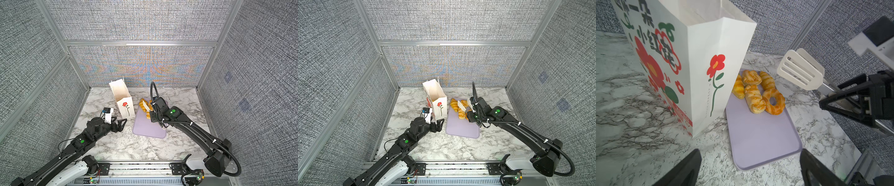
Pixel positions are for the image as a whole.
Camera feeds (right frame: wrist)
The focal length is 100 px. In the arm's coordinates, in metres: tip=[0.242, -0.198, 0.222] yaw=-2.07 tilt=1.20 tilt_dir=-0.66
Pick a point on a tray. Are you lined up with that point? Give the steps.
Tray: at (757, 137)
Spot straight below the gripper: (713, 177)
Error right in the picture ≈ 0.119 m
Error up in the picture ≈ 0.104 m
Picture right, in the arm's axes = (cos(yaw), sin(yaw)) = (cos(-2.07), sin(-2.07)) = (-0.479, -0.878)
Picture up, in the arm's axes = (-sin(yaw), cos(yaw)) = (0.878, -0.479)
Move = error right · picture right + error up · picture up = 0.119 · (-0.479, -0.878) + 0.104 · (0.878, -0.479) = (0.034, -0.154) m
Target = tip + move = (0.242, -0.198) + (0.034, -0.154) = (0.276, -0.352) m
Distance to move = √(0.034² + (-0.154)²) = 0.158 m
Lined up (within 0.02 m)? 0.158 ≥ 0.02, so no
